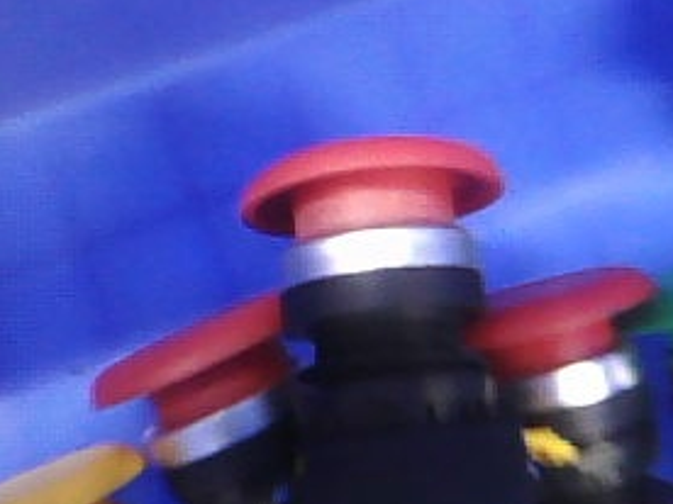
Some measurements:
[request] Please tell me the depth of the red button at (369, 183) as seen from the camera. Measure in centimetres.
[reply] approximately 15.7 cm
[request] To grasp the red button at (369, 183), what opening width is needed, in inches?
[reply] approximately 0.4 in
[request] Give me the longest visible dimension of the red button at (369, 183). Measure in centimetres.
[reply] approximately 3.4 cm
